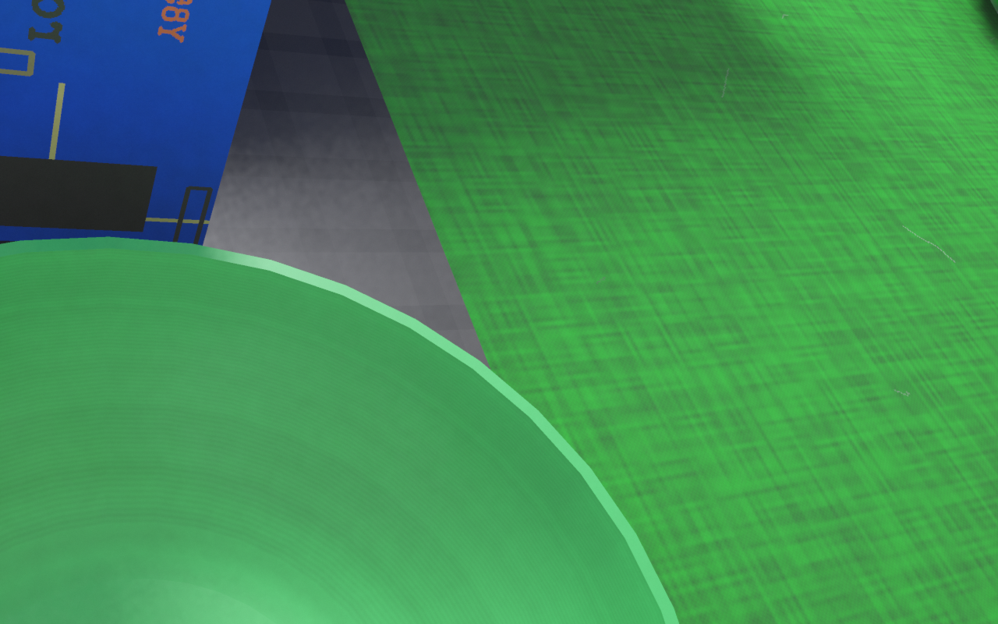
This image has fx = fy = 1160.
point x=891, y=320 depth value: 0.384m
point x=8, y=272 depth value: 0.215m
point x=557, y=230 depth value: 0.350m
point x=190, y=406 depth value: 0.238m
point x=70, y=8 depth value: 0.226m
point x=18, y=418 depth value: 0.222m
